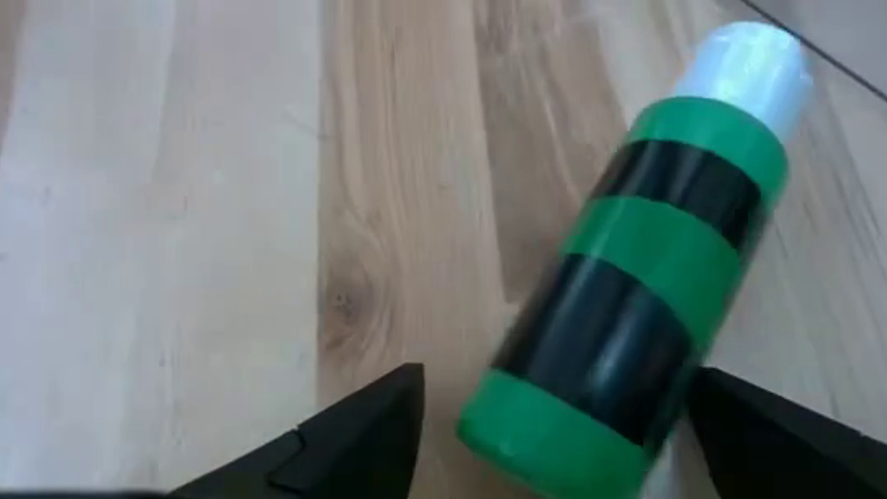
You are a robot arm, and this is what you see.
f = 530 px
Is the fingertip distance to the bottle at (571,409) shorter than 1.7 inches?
yes
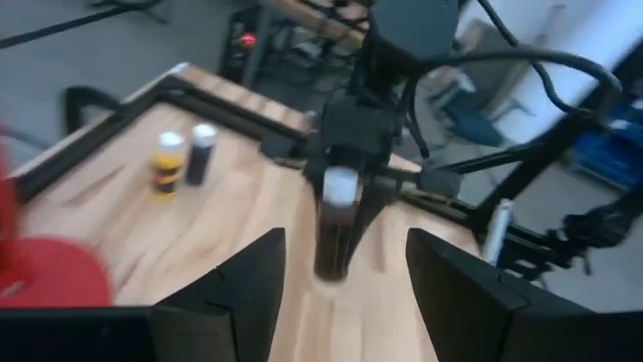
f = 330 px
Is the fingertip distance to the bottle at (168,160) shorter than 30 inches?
yes
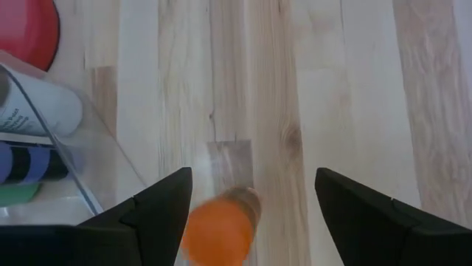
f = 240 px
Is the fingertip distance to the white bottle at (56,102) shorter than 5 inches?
no
